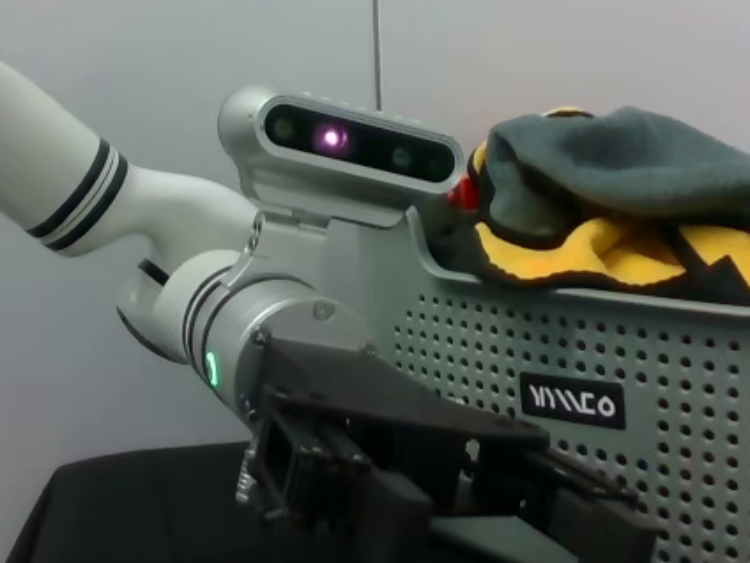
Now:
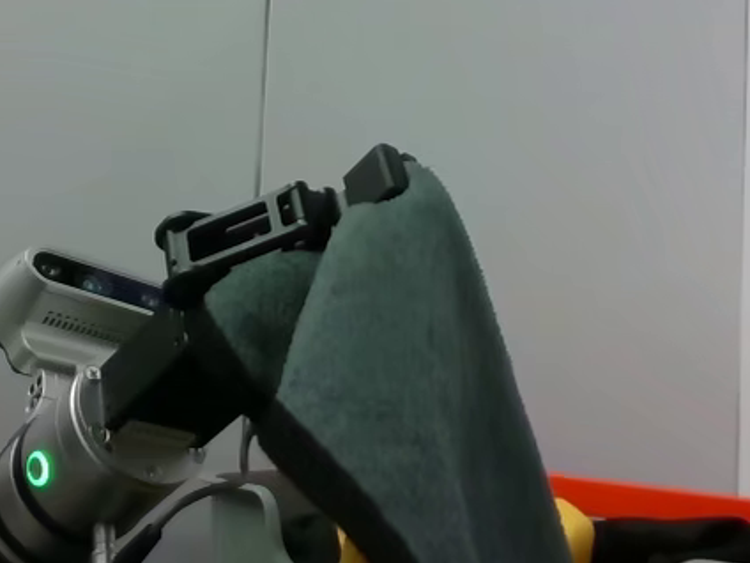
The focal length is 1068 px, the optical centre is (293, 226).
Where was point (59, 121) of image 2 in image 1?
out of view
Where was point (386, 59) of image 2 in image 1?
out of view
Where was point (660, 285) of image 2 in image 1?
out of view
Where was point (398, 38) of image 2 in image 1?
out of view
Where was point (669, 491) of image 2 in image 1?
out of view
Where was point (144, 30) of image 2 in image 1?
out of view
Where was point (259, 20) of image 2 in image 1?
out of view
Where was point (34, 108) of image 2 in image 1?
out of view
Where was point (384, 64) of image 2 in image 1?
out of view
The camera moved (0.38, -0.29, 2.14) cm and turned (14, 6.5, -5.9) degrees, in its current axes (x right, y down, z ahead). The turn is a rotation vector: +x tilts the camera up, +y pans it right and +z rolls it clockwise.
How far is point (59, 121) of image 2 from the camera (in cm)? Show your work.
In image 1: out of view, so can't triangulate
Depth: about 73.0 cm
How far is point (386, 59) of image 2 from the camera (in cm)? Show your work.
In image 1: out of view, so can't triangulate
Depth: about 78.0 cm
